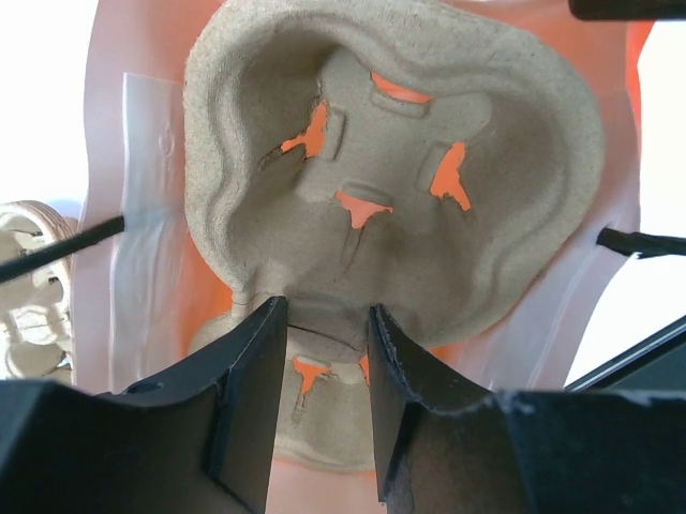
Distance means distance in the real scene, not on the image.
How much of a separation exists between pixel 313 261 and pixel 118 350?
0.226ft

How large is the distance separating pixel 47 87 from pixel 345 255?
1.225ft

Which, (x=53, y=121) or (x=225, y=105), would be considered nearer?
(x=225, y=105)

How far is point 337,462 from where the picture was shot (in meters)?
0.195

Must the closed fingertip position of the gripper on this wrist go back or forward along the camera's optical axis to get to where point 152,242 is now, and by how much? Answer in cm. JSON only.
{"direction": "back", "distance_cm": 2.0}

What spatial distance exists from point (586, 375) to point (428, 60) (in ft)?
1.188

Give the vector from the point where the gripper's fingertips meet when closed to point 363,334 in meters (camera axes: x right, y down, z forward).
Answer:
(0.013, 0.009, 0.001)

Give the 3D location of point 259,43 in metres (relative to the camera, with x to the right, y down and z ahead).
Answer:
(-0.020, -0.054, 0.104)

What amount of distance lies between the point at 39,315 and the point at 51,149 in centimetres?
15.3

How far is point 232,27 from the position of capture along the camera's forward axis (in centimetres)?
9.7

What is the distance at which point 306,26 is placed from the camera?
102mm

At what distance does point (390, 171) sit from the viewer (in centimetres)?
15.8

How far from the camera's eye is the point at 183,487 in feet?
0.202

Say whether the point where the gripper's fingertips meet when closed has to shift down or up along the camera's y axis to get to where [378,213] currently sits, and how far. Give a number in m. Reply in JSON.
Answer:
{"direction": "up", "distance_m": 0.036}

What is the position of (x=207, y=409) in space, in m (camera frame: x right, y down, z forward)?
(-0.021, 0.023, 0.065)

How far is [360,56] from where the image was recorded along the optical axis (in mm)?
112

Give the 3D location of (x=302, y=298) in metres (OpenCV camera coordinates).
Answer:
(-0.013, 0.013, 0.147)

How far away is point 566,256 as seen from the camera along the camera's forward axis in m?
0.117

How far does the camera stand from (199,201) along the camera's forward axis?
0.422ft

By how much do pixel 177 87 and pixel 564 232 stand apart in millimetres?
113

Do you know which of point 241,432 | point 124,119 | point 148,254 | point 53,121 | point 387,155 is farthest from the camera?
point 53,121

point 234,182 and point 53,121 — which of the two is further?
point 53,121

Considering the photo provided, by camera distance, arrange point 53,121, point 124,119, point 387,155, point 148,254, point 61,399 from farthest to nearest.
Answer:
point 53,121
point 387,155
point 148,254
point 124,119
point 61,399

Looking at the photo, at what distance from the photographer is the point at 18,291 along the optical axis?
15.02 inches

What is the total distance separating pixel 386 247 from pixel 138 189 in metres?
0.087

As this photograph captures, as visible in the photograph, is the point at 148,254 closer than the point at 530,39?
No

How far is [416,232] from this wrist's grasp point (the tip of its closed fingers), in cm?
4.6
